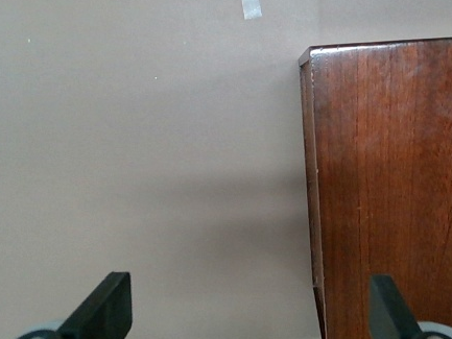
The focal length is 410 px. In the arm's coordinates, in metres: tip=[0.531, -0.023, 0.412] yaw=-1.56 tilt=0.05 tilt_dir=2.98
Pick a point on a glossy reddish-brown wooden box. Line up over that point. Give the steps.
Glossy reddish-brown wooden box: at (451, 190)
Going straight down, the gripper lands at: (272, 132)
Gap right in the image: about 0.171 m
Gap up in the image: about -0.029 m
Image right, in the arm's axes = (cos(yaw), sin(yaw)) = (cos(-1.56), sin(-1.56)) = (0.011, -1.000)
Image up, in the arm's axes = (-sin(yaw), cos(yaw)) = (1.000, 0.011)
Move = gap right * image right + gap up * image up = 0.171 * (0.011, -1.000) + (-0.029) * (1.000, 0.011) = (-0.027, -0.171) m
New position = tip + move = (0.531, -0.023) + (-0.027, -0.171) = (0.504, -0.194) m
Length of the move = sqrt((-0.027)^2 + (-0.171)^2) = 0.173 m
Already lined up (within 0.02 m)? 0.173 >= 0.02, so no
